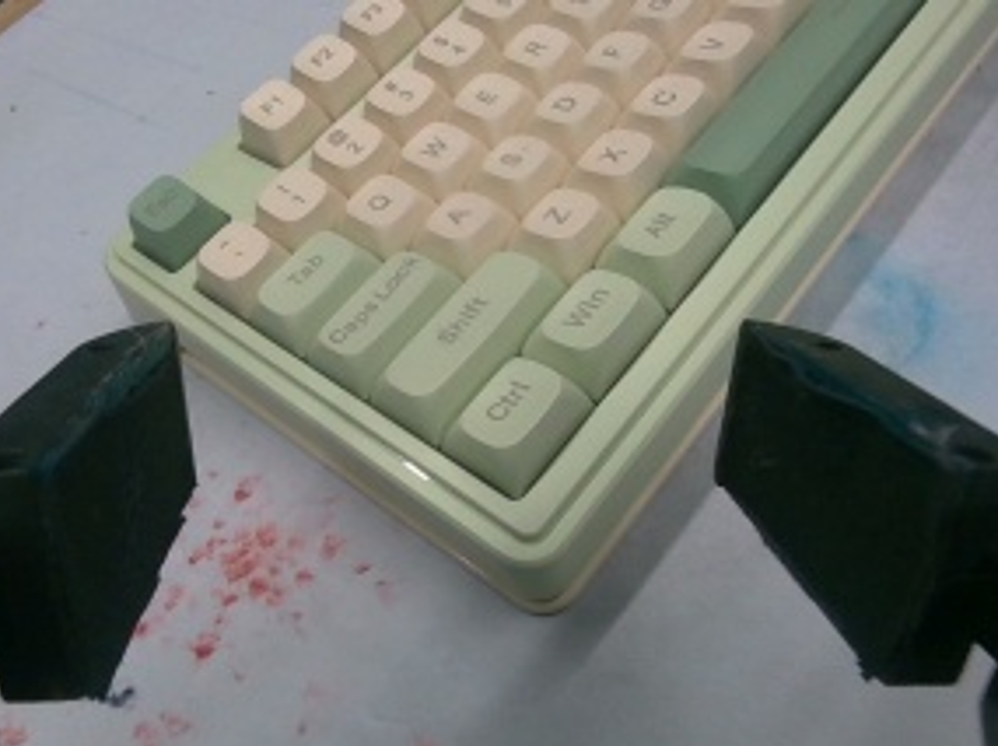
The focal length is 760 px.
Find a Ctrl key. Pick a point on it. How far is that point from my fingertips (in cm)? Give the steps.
Where the fingertips would meet: pixel (451, 388), depth ~ 10.8 cm
Ctrl key: pixel (513, 429), depth ~ 12.9 cm
Forward = object depth - fingertip depth = 12.9 - 10.8 = 2.1 cm
Right of the fingertips ~ 1.1 cm
Down from the fingertips ~ 0.6 cm
Distance = sqrt(forward**2 + right**2 + down**2) = sqrt(2.1**2 + 1.1**2 + 0.6**2) = 2.4 cm
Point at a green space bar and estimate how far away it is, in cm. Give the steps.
Pixel: (758, 134)
Edge pixels: (765, 65), (827, 116)
Size in the image = sqrt((827 - 765)**2 + (116 - 65)**2) = 80 px
Real size ~ 1.7 cm
Distance from the camera = focal length * real size / size in the image = 760 * 1.7 / 80 = 16.1 cm
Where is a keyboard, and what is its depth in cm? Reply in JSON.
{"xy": [527, 183], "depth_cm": 15.9}
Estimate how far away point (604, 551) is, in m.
0.14
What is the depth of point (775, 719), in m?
0.12
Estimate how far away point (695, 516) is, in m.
0.14
